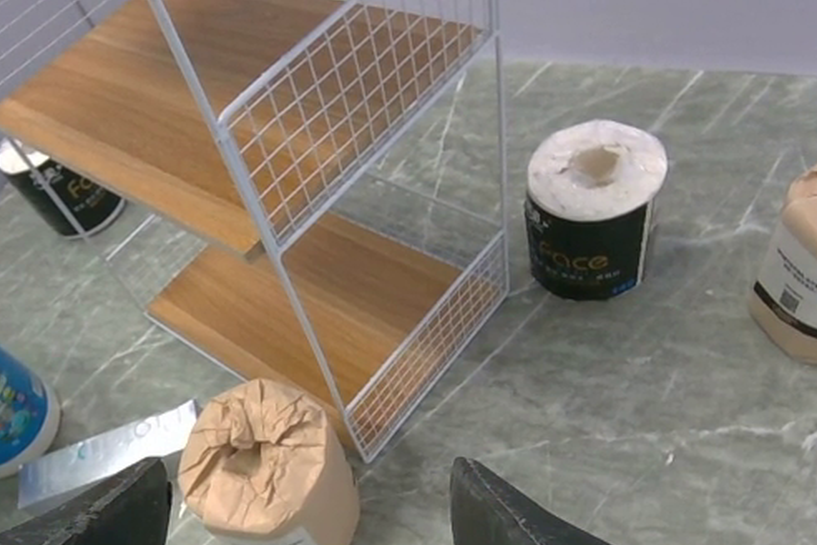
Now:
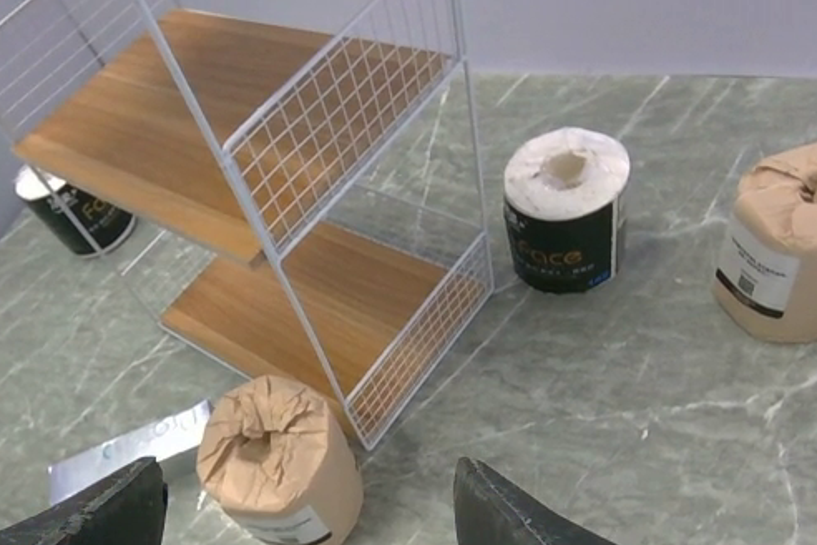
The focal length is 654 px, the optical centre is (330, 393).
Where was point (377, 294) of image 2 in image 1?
[382, 293]
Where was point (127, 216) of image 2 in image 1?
[113, 197]
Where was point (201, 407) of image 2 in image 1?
[187, 408]
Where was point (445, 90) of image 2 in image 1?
[462, 76]
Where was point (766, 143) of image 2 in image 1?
[807, 147]
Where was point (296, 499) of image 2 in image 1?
[287, 520]
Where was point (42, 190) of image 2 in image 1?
[23, 164]
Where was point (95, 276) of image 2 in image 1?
[79, 259]
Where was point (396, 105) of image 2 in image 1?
[419, 82]
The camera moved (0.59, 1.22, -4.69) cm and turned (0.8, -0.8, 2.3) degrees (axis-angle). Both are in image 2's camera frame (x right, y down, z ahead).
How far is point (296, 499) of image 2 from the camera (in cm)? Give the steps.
Same point in image 1: (287, 520)
Lens distortion: small
Without the rotation = (287, 520) rotated by (-0.8, 0.8, -2.3) degrees = (301, 531)
Parallax in y = 531 - 499 = 32 px
Pixels from centre = 531 - 393 = 138 px
Depth = (focal length · move down - pixels from centre · move ahead) / parallax = (654 · 1.22 - 138 · (-4.69)) / 32 = (797.88 - (-647.22)) / 32 = 1445.1 / 32 = 45.2 cm
